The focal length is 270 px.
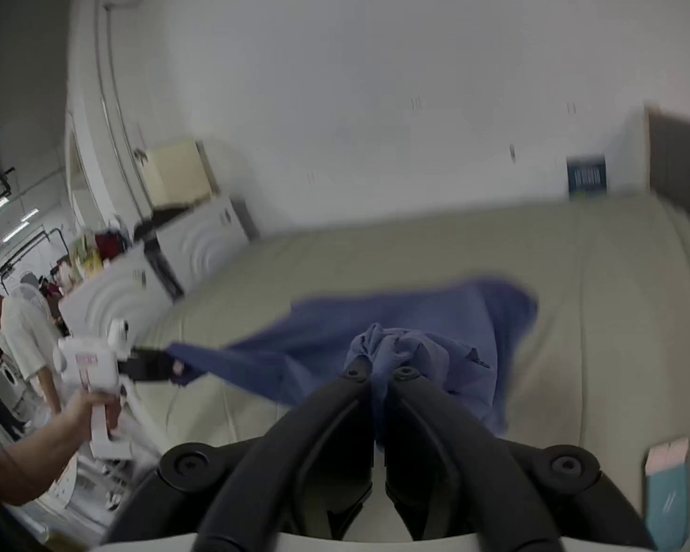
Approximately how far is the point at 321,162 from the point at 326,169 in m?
0.045

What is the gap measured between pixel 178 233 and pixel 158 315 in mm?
439

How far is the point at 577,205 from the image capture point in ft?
2.016

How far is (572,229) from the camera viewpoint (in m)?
0.532

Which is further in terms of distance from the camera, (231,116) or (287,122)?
(231,116)

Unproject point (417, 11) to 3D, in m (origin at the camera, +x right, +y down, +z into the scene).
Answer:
(0.240, -1.002, 0.645)

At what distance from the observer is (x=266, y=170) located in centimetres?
148.0

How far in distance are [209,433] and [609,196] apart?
4.264 feet

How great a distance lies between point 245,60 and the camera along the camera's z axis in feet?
3.588

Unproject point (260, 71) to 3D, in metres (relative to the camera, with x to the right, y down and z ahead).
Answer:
(-0.494, -1.059, 1.100)

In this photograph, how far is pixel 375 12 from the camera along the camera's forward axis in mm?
712

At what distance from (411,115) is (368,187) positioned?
0.404 m

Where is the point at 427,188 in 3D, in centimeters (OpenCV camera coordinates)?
(36.1, -38.4, 108.9)

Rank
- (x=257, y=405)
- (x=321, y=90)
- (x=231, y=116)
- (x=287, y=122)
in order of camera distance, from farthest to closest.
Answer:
(x=231, y=116) > (x=287, y=122) > (x=321, y=90) > (x=257, y=405)

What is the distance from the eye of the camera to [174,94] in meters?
1.494

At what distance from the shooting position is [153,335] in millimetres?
910

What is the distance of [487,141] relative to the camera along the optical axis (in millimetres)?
847

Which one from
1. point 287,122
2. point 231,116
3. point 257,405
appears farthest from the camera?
point 231,116

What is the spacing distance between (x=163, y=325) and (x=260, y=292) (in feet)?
1.636

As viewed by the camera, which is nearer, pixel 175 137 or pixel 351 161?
pixel 351 161

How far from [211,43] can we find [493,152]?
1760 mm

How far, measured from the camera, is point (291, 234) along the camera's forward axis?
130.4 cm

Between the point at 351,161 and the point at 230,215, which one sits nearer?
the point at 351,161
